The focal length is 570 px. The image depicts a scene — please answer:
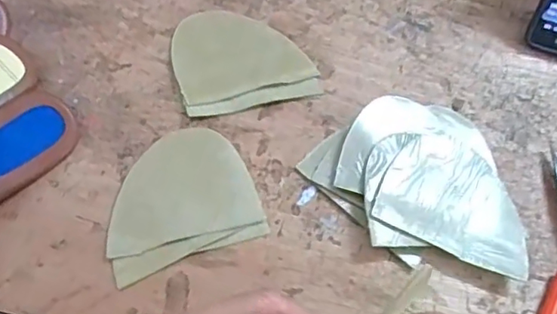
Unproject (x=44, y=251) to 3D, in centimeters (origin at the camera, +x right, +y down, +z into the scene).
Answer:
(-15.2, 6.1, 35.9)

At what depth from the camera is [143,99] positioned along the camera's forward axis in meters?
0.425

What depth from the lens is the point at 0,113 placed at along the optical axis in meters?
0.381

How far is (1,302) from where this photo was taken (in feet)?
1.115

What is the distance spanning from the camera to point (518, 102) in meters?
0.458

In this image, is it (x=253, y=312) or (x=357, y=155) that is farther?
(x=357, y=155)

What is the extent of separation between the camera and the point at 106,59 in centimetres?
43.9

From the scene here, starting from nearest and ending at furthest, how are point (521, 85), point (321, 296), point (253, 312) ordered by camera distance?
1. point (253, 312)
2. point (321, 296)
3. point (521, 85)

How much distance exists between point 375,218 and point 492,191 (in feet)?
0.284

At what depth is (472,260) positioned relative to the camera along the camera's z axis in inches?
14.82

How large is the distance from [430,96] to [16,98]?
0.306 m

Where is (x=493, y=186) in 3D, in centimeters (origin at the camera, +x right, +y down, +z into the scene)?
(14.6, 2.0, 40.1)

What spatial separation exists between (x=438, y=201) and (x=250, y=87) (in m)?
0.159

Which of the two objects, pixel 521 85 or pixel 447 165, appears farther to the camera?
pixel 521 85

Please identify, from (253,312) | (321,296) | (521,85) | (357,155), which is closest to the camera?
(253,312)

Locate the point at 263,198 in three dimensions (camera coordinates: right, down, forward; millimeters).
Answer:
(-10, 29, 394)

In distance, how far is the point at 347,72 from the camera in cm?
45.8

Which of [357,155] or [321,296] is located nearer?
[321,296]

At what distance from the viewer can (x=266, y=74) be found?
1.453ft

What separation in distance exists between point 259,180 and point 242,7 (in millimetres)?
159

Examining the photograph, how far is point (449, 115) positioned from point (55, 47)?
0.303m

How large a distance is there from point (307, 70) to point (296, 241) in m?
0.140

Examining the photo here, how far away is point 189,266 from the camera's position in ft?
1.194
